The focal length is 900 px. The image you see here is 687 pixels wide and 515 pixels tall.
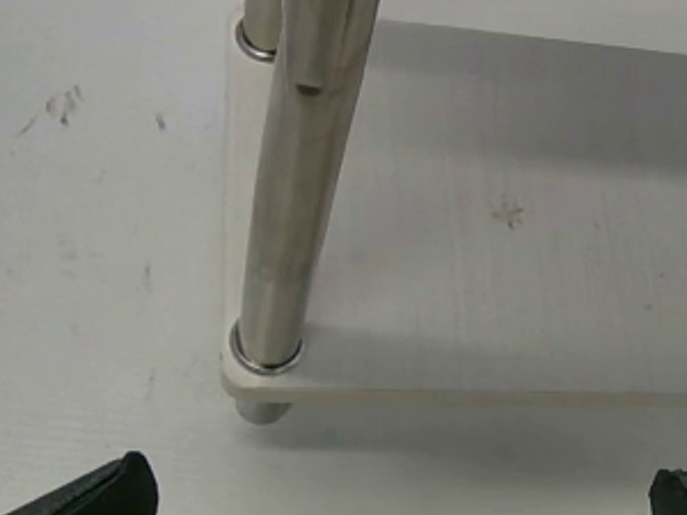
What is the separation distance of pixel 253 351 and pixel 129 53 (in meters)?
0.227

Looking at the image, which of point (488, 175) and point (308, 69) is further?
point (488, 175)

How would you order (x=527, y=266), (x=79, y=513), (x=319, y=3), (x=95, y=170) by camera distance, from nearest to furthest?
(x=79, y=513) < (x=319, y=3) < (x=527, y=266) < (x=95, y=170)

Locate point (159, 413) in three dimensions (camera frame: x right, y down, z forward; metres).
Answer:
(-0.084, 0.072, 0.415)

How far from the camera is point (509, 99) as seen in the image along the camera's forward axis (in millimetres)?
451

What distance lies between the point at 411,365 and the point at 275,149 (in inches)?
6.21

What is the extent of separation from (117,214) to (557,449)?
0.248 m

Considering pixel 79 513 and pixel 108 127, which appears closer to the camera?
pixel 79 513

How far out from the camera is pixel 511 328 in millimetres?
389

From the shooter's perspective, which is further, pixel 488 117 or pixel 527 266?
pixel 488 117

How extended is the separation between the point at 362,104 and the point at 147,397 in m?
0.169

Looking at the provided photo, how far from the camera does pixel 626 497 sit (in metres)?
0.425

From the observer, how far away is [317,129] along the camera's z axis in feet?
0.748

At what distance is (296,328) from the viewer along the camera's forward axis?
342mm

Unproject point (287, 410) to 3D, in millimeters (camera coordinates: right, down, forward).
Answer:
(-26, 72, 422)

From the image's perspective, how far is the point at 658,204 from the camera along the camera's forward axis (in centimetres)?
43.4

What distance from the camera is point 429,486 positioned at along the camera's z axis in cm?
41.4

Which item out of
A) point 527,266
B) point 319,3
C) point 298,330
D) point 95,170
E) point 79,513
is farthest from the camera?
point 95,170

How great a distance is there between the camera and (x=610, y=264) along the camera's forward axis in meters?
0.413

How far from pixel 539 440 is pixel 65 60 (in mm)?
316

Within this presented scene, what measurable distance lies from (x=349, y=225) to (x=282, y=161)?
16.2cm

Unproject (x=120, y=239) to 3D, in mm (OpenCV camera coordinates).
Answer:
(-108, -8, 455)

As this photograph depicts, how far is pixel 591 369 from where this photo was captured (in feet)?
1.263
